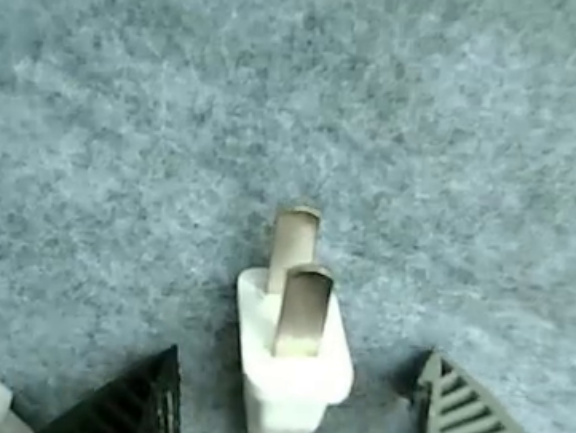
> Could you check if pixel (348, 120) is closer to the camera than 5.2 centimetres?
No
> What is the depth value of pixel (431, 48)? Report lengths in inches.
4
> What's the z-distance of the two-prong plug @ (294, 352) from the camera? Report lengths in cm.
10
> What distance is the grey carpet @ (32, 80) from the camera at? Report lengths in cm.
10
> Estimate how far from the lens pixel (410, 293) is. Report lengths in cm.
12
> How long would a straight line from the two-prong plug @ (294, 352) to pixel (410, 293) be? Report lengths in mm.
26
